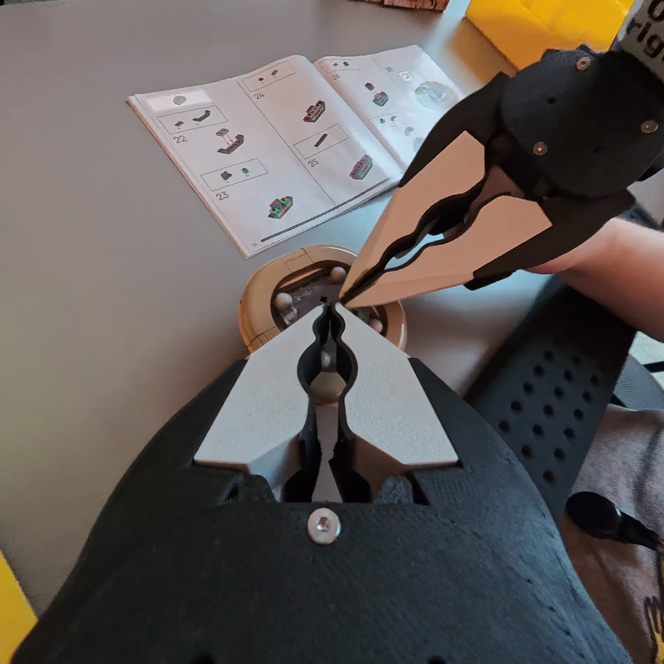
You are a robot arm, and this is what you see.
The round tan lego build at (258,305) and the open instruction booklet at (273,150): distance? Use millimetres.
188
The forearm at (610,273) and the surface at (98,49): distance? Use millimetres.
486
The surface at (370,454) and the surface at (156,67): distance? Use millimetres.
370
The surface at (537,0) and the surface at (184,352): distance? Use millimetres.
642
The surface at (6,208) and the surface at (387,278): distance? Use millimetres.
252
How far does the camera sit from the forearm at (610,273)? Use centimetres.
24.0
